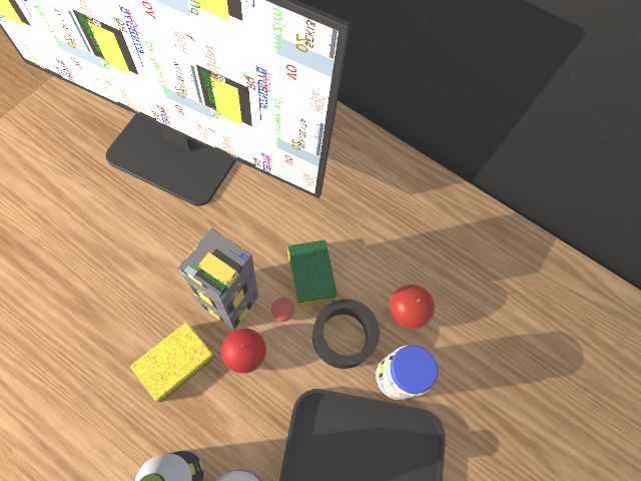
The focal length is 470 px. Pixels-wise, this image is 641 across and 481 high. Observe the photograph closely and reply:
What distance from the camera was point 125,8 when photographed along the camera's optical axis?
1.935 feet

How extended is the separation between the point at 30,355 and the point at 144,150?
398 mm

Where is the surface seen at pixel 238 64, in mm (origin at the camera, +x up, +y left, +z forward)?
(218, 101, 585)

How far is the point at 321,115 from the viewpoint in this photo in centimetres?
60.0

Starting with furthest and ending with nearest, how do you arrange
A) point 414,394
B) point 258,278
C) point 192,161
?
point 192,161 → point 258,278 → point 414,394

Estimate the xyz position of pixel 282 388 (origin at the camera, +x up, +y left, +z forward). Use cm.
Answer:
(-23.7, 6.0, 75.5)

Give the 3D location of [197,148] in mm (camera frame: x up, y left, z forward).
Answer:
(174, 233, 896)

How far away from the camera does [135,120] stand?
2.980 feet

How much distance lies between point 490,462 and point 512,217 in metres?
0.437

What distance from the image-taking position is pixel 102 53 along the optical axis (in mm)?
707

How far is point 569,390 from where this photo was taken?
2.593 ft

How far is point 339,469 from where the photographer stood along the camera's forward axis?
0.715 m

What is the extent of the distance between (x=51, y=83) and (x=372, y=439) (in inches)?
35.32

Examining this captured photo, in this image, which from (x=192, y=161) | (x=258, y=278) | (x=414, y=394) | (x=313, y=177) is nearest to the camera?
(x=414, y=394)

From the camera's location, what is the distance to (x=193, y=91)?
0.685m

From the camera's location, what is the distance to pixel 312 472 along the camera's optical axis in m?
0.710

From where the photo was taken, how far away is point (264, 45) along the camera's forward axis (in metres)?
0.535

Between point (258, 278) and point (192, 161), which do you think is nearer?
point (258, 278)

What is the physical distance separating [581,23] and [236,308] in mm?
596

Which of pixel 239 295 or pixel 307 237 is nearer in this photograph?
pixel 239 295

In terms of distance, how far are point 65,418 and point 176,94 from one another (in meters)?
0.518

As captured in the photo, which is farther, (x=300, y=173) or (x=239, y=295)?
(x=300, y=173)

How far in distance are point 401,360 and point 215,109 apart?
456 millimetres
